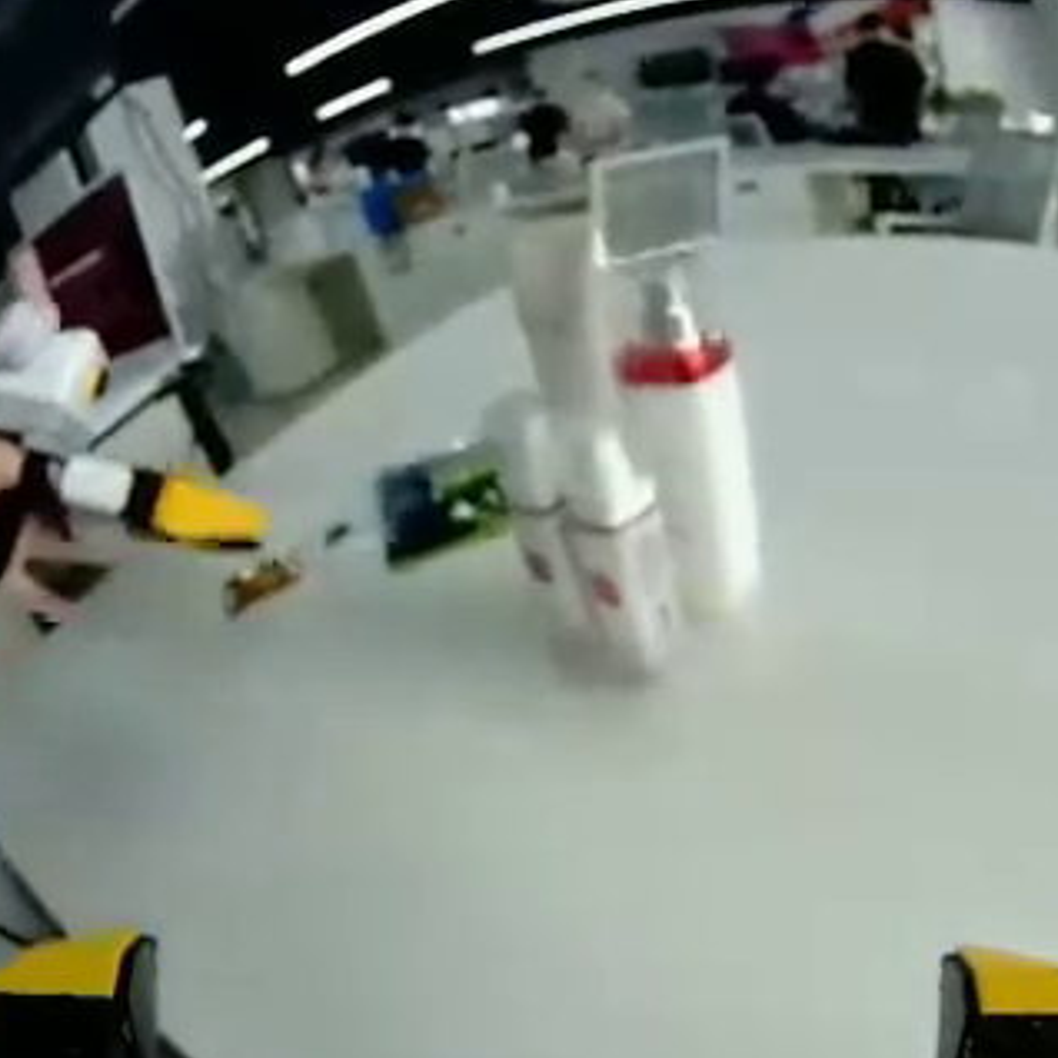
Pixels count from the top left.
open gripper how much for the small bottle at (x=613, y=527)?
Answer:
3.6 cm.
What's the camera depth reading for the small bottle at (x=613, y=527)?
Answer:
24.9 cm.
